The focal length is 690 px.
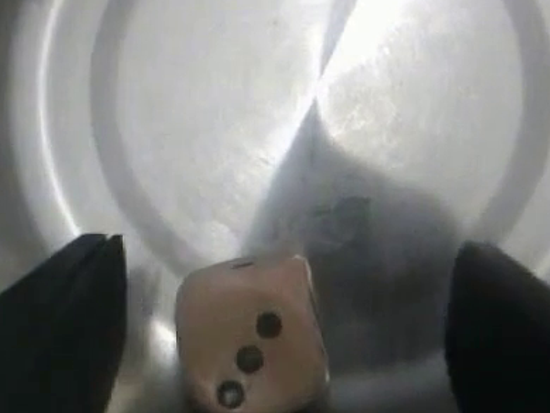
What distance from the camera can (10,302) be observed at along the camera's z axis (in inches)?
3.62

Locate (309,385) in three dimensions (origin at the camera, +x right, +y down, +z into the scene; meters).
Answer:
(0.007, 0.034, 0.137)

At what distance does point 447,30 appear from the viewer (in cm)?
16.9

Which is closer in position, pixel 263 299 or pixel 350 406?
pixel 263 299

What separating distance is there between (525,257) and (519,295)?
3.03 inches

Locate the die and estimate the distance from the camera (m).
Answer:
(250,338), 0.137 m

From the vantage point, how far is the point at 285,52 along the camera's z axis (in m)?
0.174

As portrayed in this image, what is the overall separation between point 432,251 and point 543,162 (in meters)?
0.035

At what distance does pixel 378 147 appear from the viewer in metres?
0.172

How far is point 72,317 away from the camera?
97 mm

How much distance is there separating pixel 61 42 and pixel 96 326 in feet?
0.300

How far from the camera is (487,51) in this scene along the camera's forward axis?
169 mm

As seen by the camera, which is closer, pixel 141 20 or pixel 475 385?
pixel 475 385

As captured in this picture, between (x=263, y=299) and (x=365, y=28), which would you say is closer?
(x=263, y=299)

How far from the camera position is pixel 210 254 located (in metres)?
0.174

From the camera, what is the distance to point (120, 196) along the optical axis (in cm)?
17.6

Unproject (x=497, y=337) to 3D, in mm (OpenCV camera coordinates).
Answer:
(31, 18, 100)

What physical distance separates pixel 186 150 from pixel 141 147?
1.2 cm
